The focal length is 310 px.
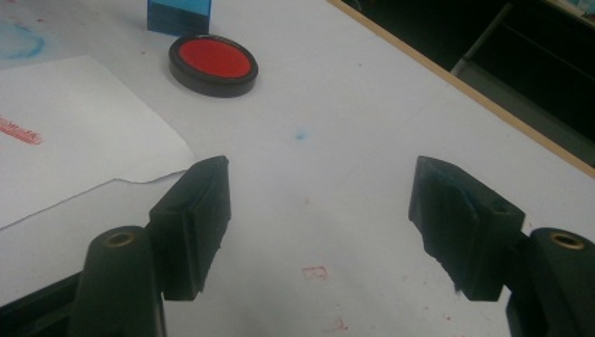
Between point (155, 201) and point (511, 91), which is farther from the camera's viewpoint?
point (511, 91)

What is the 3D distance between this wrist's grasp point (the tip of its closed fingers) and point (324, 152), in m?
0.117

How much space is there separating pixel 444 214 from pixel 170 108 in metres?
0.185

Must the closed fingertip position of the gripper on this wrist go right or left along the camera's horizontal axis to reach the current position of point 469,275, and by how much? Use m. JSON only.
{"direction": "right", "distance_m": 0.031}

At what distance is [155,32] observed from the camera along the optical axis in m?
0.258

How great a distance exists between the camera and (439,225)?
81mm

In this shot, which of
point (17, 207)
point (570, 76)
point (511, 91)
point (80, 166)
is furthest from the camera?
point (511, 91)

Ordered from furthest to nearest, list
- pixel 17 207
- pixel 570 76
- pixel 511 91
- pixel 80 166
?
pixel 511 91 → pixel 570 76 → pixel 80 166 → pixel 17 207

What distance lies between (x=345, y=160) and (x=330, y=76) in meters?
0.116

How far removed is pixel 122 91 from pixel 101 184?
7.7 centimetres

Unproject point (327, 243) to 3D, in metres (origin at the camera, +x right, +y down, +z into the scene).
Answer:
(0.018, 0.043, 0.176)

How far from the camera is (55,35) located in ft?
0.709

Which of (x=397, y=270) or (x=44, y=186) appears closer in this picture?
(x=44, y=186)

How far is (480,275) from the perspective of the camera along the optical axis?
0.068m

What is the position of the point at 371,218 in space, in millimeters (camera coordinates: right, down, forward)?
(49, 33, 200)

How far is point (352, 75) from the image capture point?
0.324 m

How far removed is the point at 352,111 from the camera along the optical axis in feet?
0.907

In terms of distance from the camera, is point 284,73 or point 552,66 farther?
point 552,66

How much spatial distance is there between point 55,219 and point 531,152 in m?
0.426

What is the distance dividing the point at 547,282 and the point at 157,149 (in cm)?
18.1

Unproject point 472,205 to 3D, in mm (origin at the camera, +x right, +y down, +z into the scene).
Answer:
(40, 9, 69)

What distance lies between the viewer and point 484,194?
71mm

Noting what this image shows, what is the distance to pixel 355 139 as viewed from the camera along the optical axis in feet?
0.822

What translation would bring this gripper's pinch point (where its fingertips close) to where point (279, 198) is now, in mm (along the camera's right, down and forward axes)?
(-19, 12, 74)

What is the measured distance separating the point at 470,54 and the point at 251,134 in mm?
1557

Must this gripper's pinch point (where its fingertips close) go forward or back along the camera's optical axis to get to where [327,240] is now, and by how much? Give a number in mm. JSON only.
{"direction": "forward", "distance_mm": 65}

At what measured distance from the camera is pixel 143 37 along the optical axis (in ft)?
0.816
